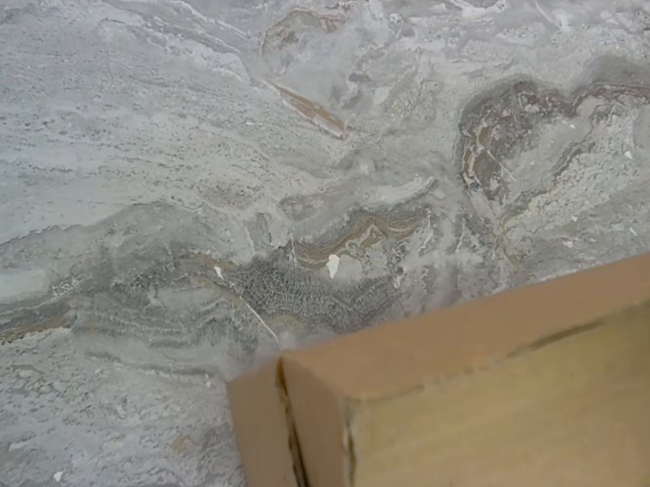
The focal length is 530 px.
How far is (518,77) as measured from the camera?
37.8 cm

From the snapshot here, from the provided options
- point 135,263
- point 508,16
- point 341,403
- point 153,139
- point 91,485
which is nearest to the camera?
point 341,403

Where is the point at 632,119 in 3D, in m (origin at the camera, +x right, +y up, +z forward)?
(0.231, 0.086, 0.389)

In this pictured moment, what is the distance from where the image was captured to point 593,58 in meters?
0.40

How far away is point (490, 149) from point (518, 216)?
0.152ft

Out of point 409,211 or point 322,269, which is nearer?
point 322,269

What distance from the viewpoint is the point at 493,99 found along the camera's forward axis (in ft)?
1.20

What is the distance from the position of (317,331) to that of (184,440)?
0.267ft

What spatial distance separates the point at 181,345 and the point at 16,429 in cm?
7.6

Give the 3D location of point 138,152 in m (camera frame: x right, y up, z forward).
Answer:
(-0.101, 0.046, 0.296)

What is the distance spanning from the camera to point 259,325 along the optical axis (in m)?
0.28

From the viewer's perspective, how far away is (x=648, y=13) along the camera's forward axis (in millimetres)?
438

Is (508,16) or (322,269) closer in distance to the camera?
(322,269)

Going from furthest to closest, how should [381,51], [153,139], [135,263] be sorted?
[381,51] → [153,139] → [135,263]

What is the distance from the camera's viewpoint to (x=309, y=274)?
0.953 feet

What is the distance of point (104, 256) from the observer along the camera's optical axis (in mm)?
272

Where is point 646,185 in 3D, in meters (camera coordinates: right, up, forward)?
(0.229, 0.038, 0.368)

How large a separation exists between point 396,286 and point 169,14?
208 millimetres

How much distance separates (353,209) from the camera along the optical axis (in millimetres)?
311

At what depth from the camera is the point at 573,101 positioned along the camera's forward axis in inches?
15.03

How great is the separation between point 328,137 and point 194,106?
3.14 inches

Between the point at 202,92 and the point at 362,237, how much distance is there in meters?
0.12

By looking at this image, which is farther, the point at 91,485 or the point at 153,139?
the point at 153,139
